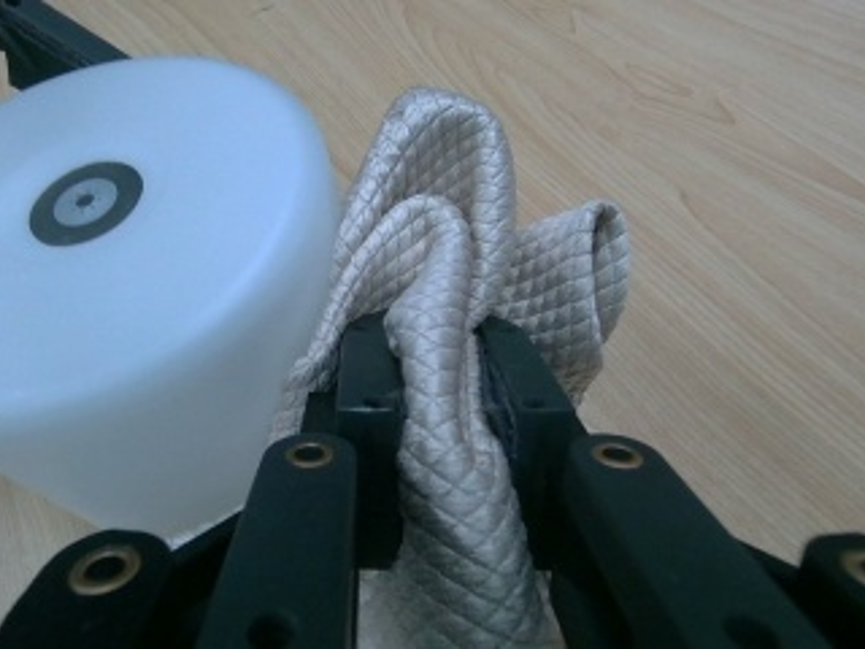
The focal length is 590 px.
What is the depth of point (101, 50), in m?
0.14
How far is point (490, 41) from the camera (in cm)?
31.3
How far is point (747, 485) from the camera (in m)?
0.17
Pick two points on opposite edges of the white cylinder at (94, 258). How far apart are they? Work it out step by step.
Physical size ≈ 8.1 cm
Opposite edges: (5, 474), (177, 59)
Apparent size = √((177 - 5)² + (474 - 59)²) = 449 px
